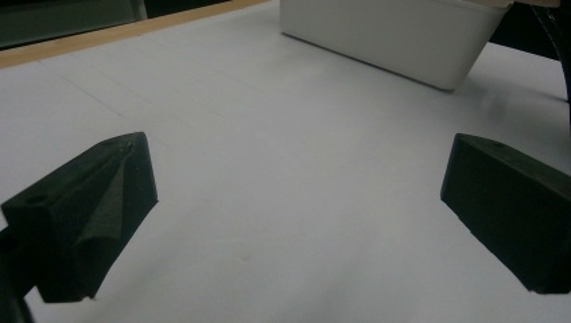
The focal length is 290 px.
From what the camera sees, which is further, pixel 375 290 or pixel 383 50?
pixel 383 50

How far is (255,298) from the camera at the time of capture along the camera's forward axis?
152 millimetres

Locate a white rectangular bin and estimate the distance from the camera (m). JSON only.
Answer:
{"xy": [396, 37], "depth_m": 0.339}

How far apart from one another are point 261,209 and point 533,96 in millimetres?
384

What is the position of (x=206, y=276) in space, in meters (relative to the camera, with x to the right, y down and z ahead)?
(-0.044, 0.062, 0.158)

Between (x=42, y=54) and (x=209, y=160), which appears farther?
(x=42, y=54)

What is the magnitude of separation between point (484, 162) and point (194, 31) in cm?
42.9

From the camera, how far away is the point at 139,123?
0.251 meters

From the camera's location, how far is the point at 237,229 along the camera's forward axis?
0.598 ft

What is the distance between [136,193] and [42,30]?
159.8 cm

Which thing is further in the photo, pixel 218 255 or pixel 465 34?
pixel 465 34

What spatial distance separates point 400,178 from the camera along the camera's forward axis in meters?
0.230

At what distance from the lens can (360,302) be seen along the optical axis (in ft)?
0.510

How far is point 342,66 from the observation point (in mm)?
373

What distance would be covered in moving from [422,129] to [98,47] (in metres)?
0.384

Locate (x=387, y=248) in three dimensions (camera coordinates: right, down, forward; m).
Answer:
(0.063, 0.053, 0.182)

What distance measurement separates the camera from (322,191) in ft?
0.696

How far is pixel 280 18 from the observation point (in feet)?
1.367
